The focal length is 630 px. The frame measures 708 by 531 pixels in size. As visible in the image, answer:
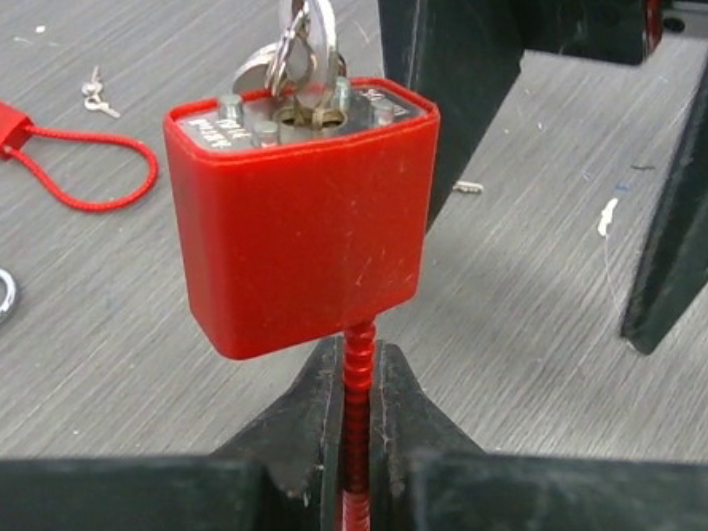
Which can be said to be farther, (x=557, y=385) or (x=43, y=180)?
(x=43, y=180)

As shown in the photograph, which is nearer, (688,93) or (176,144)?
(176,144)

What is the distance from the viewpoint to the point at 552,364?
34.1 centimetres

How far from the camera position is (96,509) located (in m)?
0.03

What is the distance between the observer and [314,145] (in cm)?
7.2

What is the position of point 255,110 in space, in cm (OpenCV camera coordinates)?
(-1.2, -2.0, 8.0)

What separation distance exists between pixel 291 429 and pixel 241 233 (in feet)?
0.10

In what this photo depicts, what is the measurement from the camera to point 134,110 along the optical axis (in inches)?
17.94

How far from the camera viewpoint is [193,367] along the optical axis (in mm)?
347

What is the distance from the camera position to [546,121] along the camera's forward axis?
438 mm

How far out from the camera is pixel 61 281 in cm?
38.0

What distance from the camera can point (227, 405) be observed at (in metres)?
0.34

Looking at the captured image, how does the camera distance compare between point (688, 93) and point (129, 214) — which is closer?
point (129, 214)

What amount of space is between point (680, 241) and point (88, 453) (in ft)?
1.00

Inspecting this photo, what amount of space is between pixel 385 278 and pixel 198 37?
46.4cm

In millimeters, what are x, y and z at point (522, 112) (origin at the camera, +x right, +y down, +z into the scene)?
(119, -108, 444)

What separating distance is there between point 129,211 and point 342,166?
36.2 cm

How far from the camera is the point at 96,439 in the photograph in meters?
0.33

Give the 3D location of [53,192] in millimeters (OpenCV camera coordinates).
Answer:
(-198, -48, 413)

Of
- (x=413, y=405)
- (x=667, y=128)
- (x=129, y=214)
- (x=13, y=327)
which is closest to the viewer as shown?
(x=413, y=405)

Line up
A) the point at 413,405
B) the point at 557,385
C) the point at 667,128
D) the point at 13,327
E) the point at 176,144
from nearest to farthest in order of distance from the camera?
the point at 176,144 → the point at 413,405 → the point at 557,385 → the point at 13,327 → the point at 667,128

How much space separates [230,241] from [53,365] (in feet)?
1.05

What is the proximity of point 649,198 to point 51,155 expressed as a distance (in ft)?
1.32
